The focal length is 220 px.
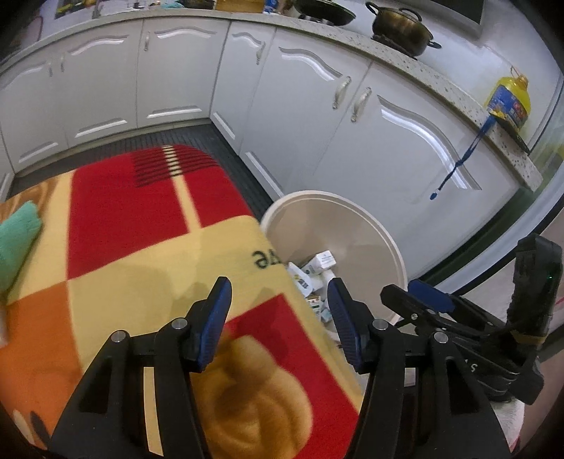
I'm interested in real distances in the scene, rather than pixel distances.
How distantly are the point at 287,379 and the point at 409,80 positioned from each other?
22.16 inches

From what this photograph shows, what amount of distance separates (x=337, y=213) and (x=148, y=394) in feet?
1.329

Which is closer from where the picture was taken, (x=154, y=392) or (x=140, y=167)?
(x=154, y=392)

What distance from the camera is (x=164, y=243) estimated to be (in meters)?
0.167

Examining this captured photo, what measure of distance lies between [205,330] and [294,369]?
98mm

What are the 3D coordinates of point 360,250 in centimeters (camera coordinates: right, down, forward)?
(17.0, 4.1, 43.1)

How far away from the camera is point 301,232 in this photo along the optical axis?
451 mm

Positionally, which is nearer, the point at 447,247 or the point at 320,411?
the point at 320,411

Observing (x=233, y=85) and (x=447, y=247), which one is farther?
(x=233, y=85)

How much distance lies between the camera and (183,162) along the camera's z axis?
232 millimetres

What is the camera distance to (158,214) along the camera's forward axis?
0.181 m

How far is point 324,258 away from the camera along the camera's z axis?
461 millimetres

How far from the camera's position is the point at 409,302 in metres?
0.139

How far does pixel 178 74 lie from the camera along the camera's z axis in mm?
847

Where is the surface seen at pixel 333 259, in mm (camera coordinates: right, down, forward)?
(122, 64, 476)

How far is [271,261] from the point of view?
0.192 m

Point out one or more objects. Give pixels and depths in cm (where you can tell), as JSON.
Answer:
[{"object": "pot", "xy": [402, 28]}, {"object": "green cloth", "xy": [17, 240]}, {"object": "yellow oil bottle", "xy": [509, 102]}, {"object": "bin", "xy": [352, 226], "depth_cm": 42.1}]

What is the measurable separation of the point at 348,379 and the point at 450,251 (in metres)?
0.424
